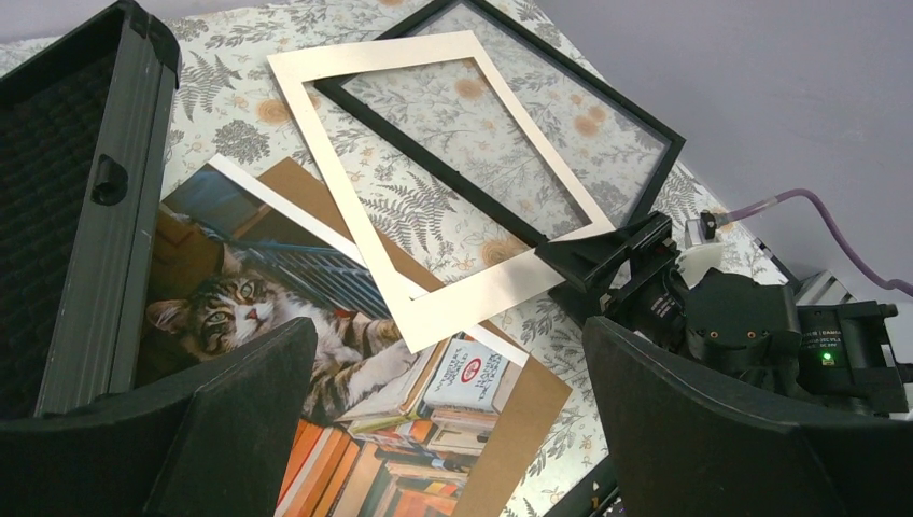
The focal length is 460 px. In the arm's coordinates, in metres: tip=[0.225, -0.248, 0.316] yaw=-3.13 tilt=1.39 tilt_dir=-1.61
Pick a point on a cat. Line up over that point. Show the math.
Cat: pixel (239, 304)
Going straight down, the gripper lands at: (360, 448)
Gap right in the image ≈ -0.125 m
Gap up in the image ≈ 0.120 m
Image right, in the arm's axes = (cos(yaw), sin(yaw)) = (cos(-3.13), sin(-3.13)) = (-1.000, -0.012)
Image up, in the arm's axes = (-sin(yaw), cos(yaw)) = (0.012, -1.000)
Move = gap right × image right + gap up × image up = -0.125 × (-1.000, -0.012) + 0.120 × (0.012, -1.000) = (0.126, -0.118) m
New position = tip + move = (0.225, -0.248) + (0.126, -0.118) = (0.351, -0.366) m
Distance to move = √(0.126² + (-0.118)²) = 0.173 m
Lined up to begin with (within 0.02 m)? 0.173 ≥ 0.02, so no
